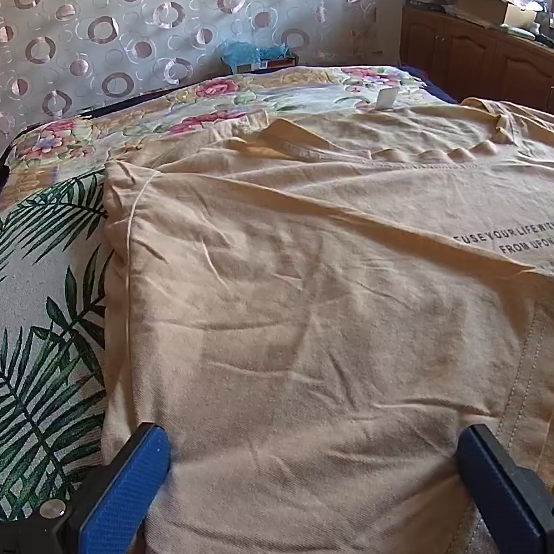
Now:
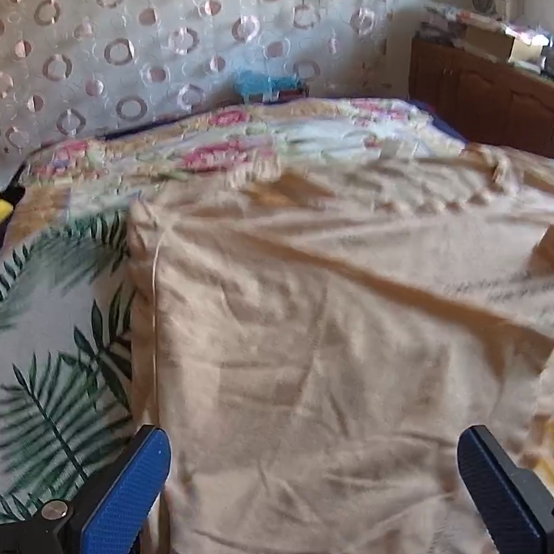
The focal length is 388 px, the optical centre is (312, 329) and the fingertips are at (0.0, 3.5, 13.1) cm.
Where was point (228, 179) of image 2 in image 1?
[213, 134]
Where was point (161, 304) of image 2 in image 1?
[136, 263]
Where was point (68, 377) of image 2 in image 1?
[40, 351]
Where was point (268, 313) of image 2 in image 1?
[257, 267]
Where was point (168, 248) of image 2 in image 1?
[146, 204]
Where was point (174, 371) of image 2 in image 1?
[149, 336]
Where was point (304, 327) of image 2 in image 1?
[299, 281]
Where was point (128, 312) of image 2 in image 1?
[103, 277]
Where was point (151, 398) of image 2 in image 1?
[124, 370]
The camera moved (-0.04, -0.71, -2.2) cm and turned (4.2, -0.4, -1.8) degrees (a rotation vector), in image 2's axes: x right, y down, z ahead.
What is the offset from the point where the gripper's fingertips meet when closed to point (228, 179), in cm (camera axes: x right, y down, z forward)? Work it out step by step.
In image 1: (213, 134)
Lens distortion: too large to triangulate
Estimated depth ≈ 26.0 cm
Right of the camera ≈ -6.1 cm
Down from the camera ≈ -10.8 cm
Offset = (right, down, depth) − fingertips = (-6.1, -10.8, 26.0) − (0.0, 3.5, 13.1) = (-6.1, -14.3, 12.9) cm
If I closed now, would that point be between the fingertips? no
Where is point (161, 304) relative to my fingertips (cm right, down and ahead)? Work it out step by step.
In image 1: (136, 263)
Lens distortion: too large to triangulate
Estimated depth ≈ 16.7 cm
Right of the camera ≈ -6.9 cm
Down from the camera ≈ -1.1 cm
Offset = (right, down, depth) − fingertips = (-6.9, -1.1, 16.7) − (0.0, 3.5, 13.1) = (-6.9, -4.6, 3.6) cm
If I closed now, would that point be between the fingertips? no
